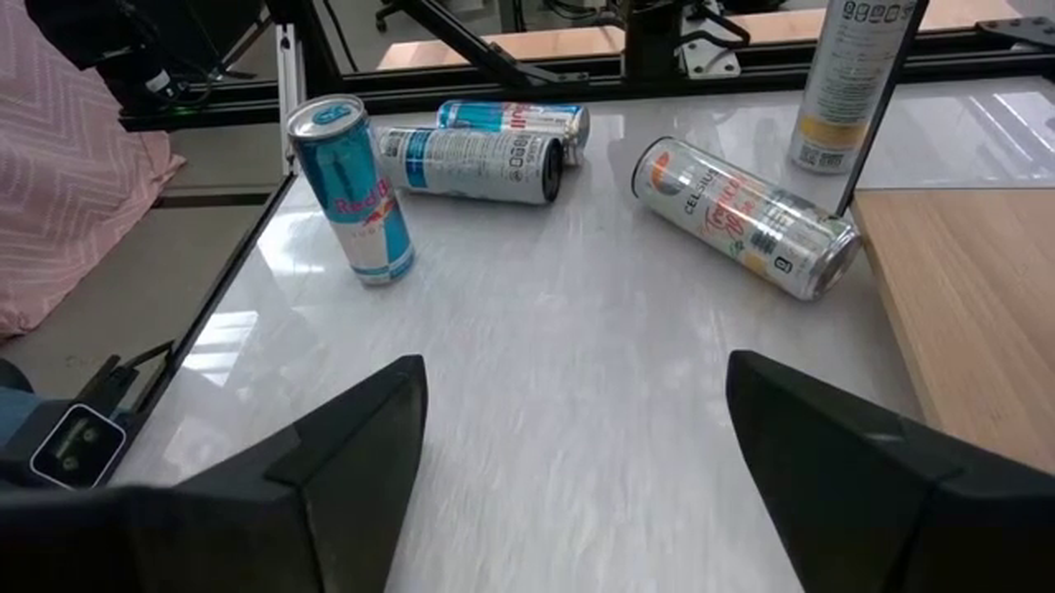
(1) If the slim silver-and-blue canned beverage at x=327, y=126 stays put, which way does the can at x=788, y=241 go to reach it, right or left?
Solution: left
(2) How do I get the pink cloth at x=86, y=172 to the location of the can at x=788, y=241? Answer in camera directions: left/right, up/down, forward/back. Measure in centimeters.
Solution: 170.3 to the right; 39.0 down; 151.7 back
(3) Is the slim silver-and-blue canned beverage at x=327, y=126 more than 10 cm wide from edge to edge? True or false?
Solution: false
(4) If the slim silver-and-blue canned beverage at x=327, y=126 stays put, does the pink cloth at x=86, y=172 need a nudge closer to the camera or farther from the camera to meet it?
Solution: closer
